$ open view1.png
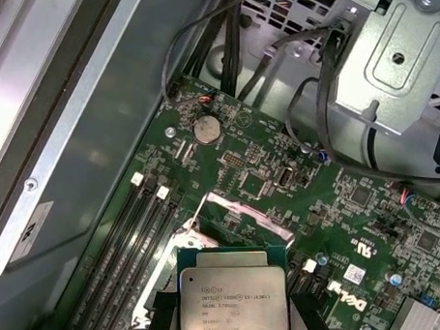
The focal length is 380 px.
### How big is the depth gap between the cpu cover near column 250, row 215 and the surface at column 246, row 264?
Roughly 12.8 cm

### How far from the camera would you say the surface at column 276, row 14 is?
Roughly 26.4 cm

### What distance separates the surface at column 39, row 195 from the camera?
Roughly 13.7 cm

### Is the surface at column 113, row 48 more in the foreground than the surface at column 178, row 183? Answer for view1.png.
Yes

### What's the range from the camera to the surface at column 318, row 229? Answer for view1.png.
Roughly 28.4 cm

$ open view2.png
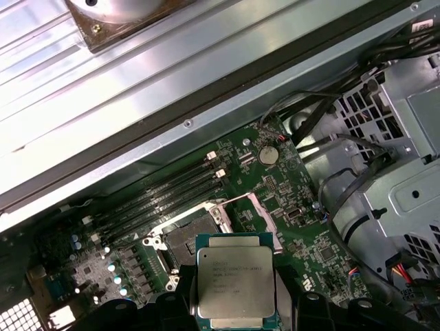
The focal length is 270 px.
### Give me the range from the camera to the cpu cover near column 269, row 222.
Roughly 29.3 cm

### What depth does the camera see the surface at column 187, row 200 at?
Roughly 29.4 cm

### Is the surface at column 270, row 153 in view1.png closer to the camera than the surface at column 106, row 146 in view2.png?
No

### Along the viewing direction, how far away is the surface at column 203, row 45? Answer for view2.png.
Roughly 30.8 cm

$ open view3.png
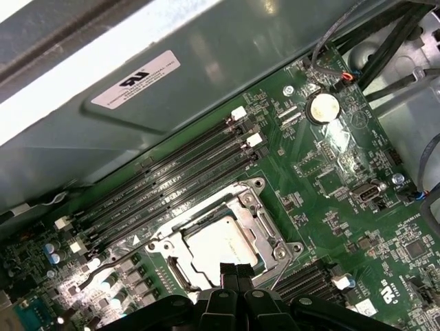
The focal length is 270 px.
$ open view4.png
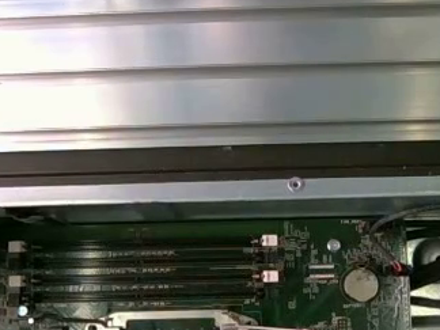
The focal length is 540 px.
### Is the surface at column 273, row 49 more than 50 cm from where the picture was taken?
No

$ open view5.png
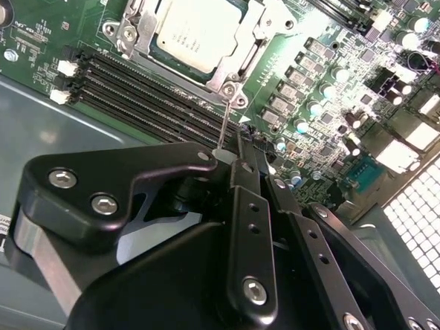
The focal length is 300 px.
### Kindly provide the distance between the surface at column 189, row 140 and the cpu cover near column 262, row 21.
Roughly 9.3 cm

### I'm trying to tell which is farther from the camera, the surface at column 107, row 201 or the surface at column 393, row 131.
The surface at column 393, row 131

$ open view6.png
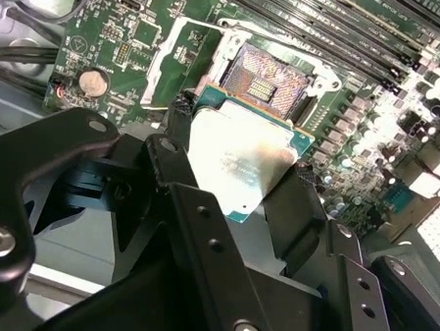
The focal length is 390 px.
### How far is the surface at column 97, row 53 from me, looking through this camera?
Roughly 27.5 cm

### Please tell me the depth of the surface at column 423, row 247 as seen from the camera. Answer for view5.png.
Roughly 16.2 cm

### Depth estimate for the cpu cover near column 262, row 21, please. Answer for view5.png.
Roughly 17.0 cm

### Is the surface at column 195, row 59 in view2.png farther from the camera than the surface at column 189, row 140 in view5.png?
Yes

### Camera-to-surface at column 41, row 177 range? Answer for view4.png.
Roughly 18.0 cm

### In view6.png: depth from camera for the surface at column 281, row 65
Roughly 28.0 cm

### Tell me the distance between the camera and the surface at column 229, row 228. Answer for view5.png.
Roughly 8.4 cm

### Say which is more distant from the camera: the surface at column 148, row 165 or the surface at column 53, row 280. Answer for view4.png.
The surface at column 53, row 280

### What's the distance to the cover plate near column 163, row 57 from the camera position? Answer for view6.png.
Roughly 27.8 cm

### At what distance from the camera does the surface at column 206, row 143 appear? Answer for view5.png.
Roughly 21.7 cm

